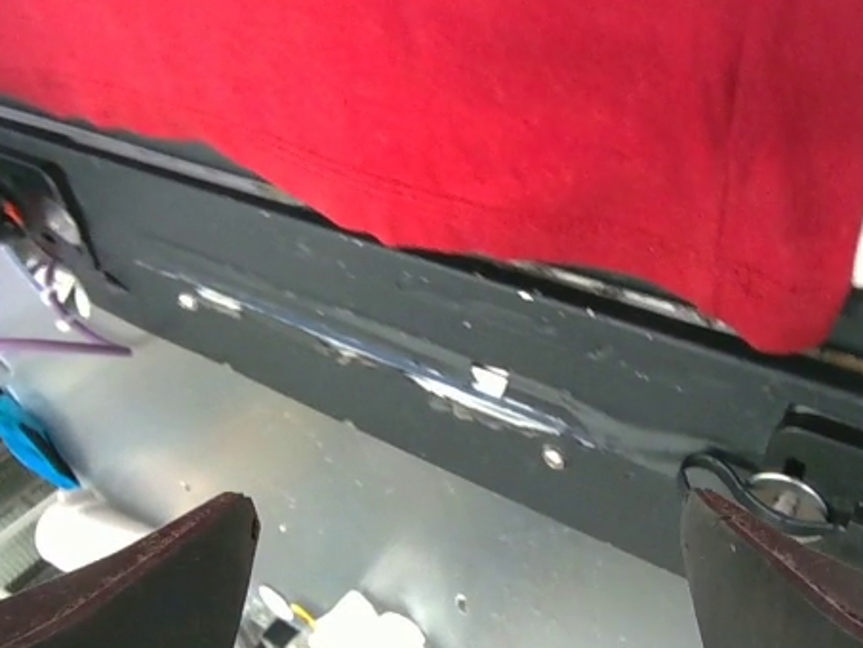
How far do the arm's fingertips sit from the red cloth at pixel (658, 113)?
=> 11.6 cm
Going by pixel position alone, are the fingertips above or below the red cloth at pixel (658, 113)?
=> below
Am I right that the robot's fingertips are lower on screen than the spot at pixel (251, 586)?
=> no
